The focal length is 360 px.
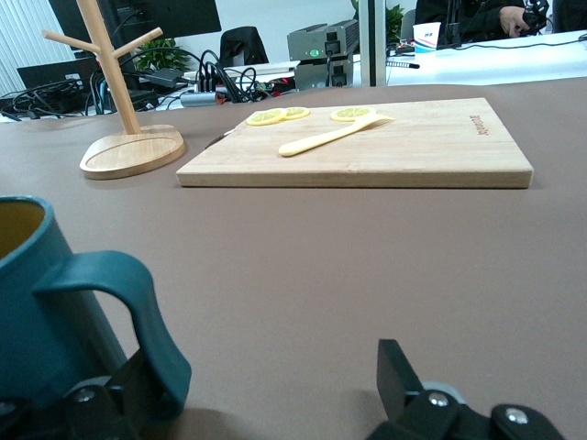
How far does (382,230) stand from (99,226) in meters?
0.252

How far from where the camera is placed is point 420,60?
0.920 metres

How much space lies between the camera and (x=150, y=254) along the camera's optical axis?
0.892 feet

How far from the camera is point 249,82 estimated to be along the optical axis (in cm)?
78.8

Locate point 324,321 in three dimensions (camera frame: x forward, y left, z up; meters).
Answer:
(0.191, -0.015, -0.052)

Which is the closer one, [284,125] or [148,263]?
[148,263]

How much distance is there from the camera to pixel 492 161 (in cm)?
29.5

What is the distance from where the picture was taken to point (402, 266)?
0.728 feet

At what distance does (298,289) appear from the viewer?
215 mm

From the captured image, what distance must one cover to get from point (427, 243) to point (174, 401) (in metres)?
0.177

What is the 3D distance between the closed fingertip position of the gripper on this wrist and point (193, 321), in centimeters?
6.3

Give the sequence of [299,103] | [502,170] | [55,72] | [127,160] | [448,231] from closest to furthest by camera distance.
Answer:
[448,231] → [502,170] → [127,160] → [299,103] → [55,72]

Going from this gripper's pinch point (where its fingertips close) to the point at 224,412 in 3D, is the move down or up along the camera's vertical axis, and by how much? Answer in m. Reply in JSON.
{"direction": "down", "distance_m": 0.020}

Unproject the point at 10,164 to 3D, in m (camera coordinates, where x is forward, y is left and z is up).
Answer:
(0.554, 0.449, 0.094)

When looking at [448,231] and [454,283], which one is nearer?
[454,283]

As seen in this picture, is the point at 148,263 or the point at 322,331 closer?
the point at 322,331

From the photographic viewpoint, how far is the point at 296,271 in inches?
9.09

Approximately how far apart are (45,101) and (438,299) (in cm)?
111.3

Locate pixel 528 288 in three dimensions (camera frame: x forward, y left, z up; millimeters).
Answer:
(192, -127, -35)

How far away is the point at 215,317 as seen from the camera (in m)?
0.204

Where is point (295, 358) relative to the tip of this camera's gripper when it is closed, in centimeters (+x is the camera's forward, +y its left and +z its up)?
(0.8, -1.0, -0.3)

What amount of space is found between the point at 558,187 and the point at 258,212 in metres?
0.242

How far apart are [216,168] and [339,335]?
0.240 metres

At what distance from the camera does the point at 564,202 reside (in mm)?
259

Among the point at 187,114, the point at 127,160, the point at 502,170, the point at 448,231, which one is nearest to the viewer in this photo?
the point at 448,231

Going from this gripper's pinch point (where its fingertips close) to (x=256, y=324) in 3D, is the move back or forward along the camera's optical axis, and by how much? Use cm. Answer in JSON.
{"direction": "forward", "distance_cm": 3.2}

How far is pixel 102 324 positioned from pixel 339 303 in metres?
0.120
